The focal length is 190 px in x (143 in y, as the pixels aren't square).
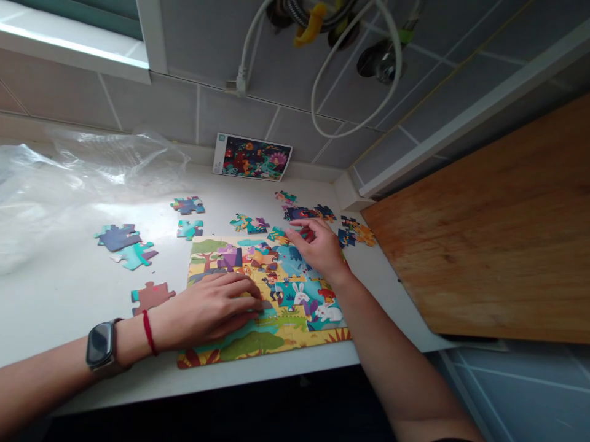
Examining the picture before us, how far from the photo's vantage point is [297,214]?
0.451m

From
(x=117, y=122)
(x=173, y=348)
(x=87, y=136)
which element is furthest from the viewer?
(x=117, y=122)

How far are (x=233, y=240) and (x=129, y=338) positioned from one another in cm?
21.5

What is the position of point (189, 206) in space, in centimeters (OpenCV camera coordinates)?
(-21.5, -3.9, 36.1)

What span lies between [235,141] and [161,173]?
0.191 metres

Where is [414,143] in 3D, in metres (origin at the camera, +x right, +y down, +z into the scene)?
(0.233, -0.204, 0.411)

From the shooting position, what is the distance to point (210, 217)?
1.216 feet

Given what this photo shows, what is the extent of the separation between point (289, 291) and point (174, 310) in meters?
0.184

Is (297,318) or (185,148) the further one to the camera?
(185,148)

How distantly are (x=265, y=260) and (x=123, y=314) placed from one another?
22.4 cm

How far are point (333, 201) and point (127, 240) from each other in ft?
1.628

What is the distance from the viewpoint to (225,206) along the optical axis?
40.0 cm

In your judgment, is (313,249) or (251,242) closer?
(313,249)

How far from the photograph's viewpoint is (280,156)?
0.465 m

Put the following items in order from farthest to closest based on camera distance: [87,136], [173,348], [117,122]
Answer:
[117,122] → [87,136] → [173,348]

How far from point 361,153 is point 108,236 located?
60.9 centimetres

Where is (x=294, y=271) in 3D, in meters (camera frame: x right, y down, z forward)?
(-0.004, 0.124, 0.368)

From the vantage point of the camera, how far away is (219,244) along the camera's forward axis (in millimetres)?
341

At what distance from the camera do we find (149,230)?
30.5 cm

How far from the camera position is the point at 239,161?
0.439 metres

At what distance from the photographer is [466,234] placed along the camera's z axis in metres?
0.389

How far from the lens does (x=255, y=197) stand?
0.451 metres

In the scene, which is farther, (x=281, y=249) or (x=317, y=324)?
(x=281, y=249)
